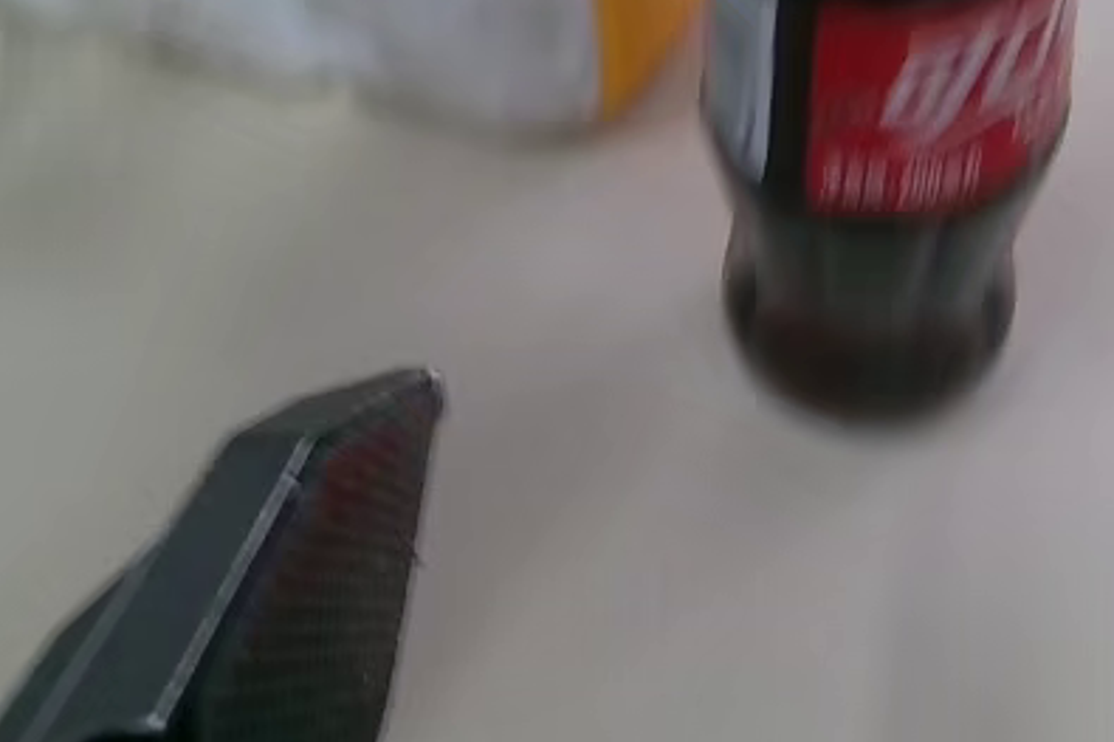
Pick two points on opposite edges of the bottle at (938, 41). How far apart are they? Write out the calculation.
Real size ≈ 5.4 cm
Endpoints: (708, 33), (1071, 47)
Size in the image = √((1071 - 708)² + (47 - 33)²) = 363 px
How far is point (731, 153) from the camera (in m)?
0.177
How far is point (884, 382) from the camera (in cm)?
21.7
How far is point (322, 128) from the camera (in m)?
0.280
